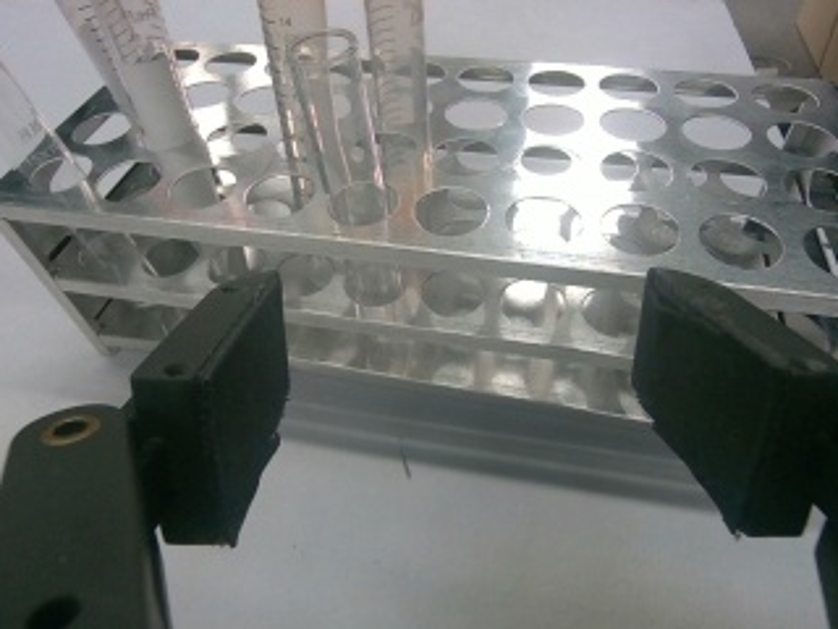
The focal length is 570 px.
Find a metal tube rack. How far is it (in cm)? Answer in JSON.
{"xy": [616, 171], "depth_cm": 15.8}
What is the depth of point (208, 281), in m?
0.17
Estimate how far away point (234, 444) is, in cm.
7.8
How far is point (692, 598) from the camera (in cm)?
14.9
